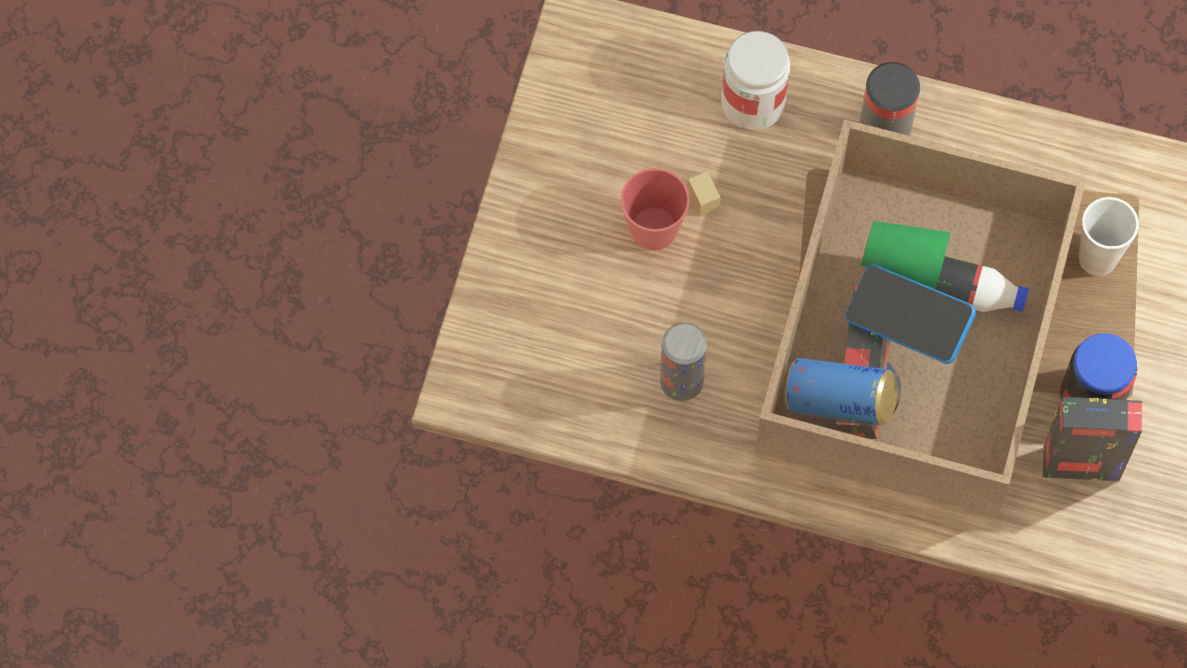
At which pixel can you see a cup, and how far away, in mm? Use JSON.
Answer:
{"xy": [655, 207], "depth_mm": 4166}

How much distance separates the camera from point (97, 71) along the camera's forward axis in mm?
5037

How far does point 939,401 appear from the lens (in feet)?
13.371

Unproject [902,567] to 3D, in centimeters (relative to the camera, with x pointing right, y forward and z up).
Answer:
(43.7, 475.7, -32.9)

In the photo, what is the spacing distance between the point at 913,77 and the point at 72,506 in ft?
4.709

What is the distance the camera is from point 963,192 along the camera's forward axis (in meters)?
4.157

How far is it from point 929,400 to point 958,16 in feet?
3.774

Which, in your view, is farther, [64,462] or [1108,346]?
[64,462]

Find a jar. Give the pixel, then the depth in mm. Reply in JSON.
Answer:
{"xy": [755, 80], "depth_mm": 4093}

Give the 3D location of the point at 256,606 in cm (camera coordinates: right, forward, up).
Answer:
(-47.4, 473.5, -38.3)

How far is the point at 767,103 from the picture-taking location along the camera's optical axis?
413.7 centimetres

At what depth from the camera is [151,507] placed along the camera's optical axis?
478.8 cm

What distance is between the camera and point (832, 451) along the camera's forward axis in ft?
13.051

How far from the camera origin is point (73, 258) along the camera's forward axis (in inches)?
193.99

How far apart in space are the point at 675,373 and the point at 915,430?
30.8 centimetres

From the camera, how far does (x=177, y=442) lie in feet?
15.827

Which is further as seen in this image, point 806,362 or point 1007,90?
point 1007,90

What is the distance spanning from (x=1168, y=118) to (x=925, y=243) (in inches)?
44.18
